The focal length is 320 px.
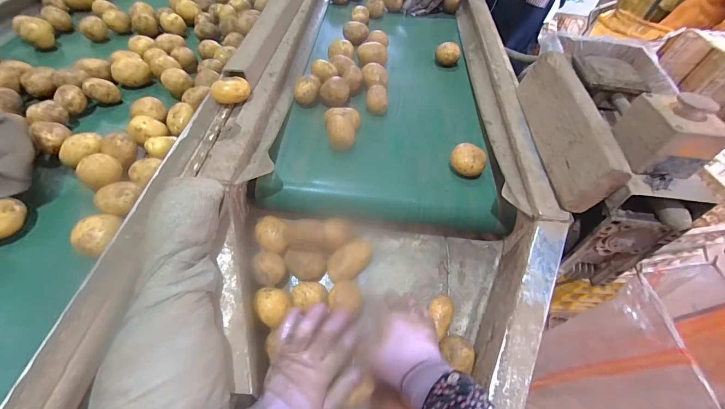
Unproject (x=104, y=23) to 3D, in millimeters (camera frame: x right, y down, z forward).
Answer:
(-556, -389, 693)

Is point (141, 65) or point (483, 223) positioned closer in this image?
point (483, 223)

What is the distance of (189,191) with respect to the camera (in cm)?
35.9

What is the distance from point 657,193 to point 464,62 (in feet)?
1.608

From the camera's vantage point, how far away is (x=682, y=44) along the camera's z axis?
1932mm

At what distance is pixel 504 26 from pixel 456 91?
568 millimetres

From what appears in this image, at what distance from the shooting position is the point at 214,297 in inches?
14.54

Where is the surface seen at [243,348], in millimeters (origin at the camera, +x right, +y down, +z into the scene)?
(-134, 162, 364)

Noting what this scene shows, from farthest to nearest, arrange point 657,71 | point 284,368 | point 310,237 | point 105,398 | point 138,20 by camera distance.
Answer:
point 657,71 → point 138,20 → point 310,237 → point 284,368 → point 105,398

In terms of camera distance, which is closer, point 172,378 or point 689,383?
point 172,378

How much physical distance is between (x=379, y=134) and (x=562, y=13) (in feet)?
7.025

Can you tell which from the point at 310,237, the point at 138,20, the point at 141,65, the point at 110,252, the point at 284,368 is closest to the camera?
the point at 110,252

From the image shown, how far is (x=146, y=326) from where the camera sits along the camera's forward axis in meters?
0.304

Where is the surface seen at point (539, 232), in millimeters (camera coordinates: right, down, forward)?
(232, 36, 421)

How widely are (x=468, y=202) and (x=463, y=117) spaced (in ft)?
0.664

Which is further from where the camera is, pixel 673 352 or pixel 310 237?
pixel 673 352

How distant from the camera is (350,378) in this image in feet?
1.291

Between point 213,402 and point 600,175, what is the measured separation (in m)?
0.484

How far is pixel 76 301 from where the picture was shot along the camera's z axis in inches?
12.14

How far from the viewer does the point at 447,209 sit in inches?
20.14

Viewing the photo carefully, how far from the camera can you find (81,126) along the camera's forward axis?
52.5 cm

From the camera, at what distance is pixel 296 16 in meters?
0.707

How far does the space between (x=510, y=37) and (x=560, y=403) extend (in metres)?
1.106
